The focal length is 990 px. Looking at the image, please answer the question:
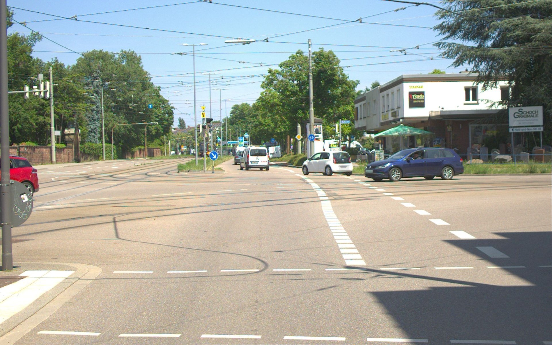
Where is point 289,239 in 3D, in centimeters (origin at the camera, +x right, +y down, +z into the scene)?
(26, 116, 1636)

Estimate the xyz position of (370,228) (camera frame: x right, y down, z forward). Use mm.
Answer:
(1823, 1109, 18586)

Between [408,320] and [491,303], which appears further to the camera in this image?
[491,303]

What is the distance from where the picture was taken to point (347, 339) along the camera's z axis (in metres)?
8.05

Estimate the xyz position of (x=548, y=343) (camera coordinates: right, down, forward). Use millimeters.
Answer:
(2211, 1404, 7950)

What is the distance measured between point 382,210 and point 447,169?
20.7m

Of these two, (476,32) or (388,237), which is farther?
(476,32)

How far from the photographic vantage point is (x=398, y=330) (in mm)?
8463

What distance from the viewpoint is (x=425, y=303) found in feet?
32.4

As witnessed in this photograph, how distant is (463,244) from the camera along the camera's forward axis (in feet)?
50.0

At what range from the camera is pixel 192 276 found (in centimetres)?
1194

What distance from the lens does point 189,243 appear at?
15795 mm

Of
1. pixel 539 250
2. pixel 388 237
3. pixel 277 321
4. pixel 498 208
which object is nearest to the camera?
pixel 277 321

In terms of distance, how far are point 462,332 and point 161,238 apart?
30.0 ft

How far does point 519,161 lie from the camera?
203 feet

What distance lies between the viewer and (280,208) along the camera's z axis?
2443 centimetres

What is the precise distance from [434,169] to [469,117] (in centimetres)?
3090

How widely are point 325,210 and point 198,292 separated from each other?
13.2 meters

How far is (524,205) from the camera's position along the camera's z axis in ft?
80.1

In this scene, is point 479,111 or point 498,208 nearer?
point 498,208

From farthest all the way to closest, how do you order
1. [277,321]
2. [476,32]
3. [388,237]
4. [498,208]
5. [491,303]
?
[476,32], [498,208], [388,237], [491,303], [277,321]

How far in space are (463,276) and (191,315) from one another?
13.0 feet

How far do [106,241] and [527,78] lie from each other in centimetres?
5317
